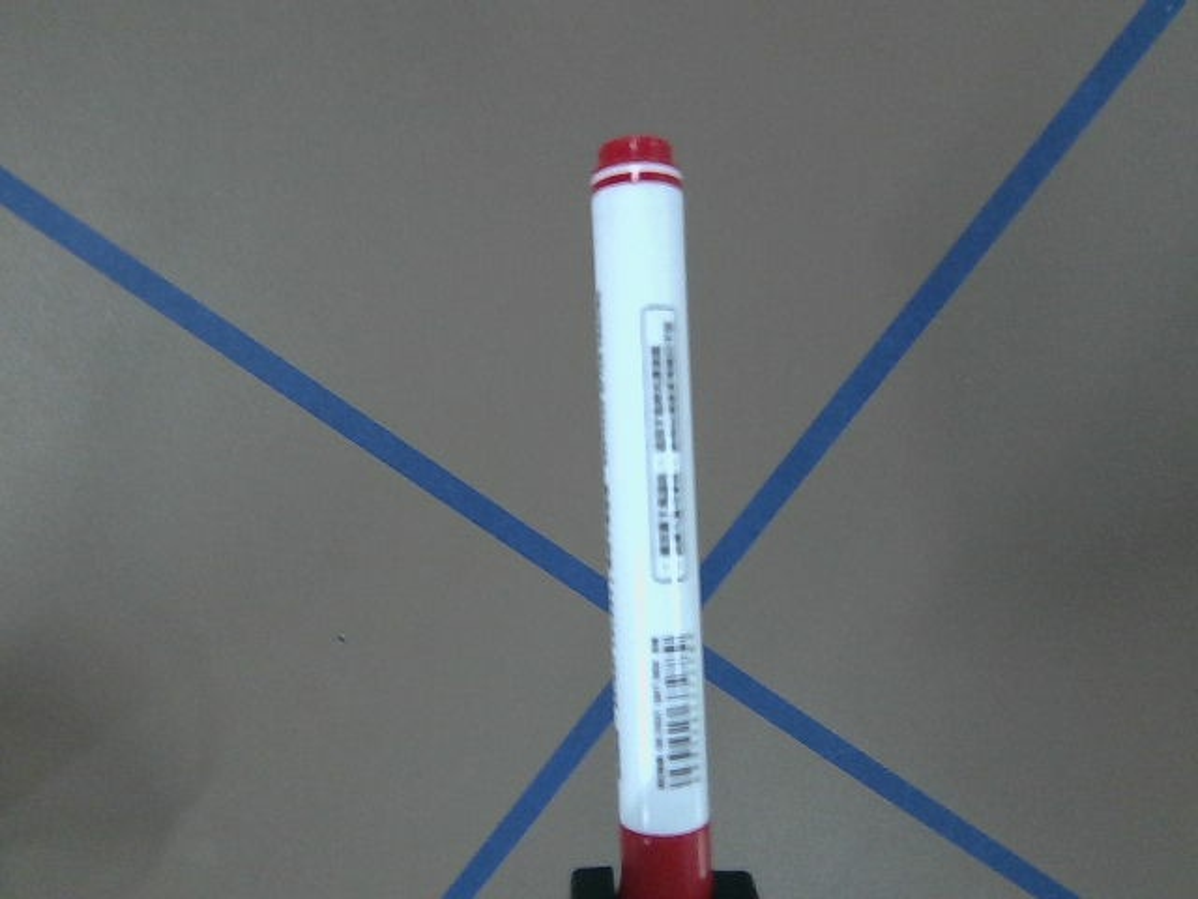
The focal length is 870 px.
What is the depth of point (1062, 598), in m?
0.31
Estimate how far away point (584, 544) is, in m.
0.30
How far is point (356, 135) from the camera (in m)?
0.27
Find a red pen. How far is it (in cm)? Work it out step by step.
Position in the image: (646, 487)
Edges: (607, 519), (695, 516)
Apparent size = √((695 - 607)² + (519 - 516)²) = 88 px
Real size ≈ 1.4 cm
Distance from the camera = focal length × real size / apparent size = 870 × 1.4 / 88 = 13.8 cm
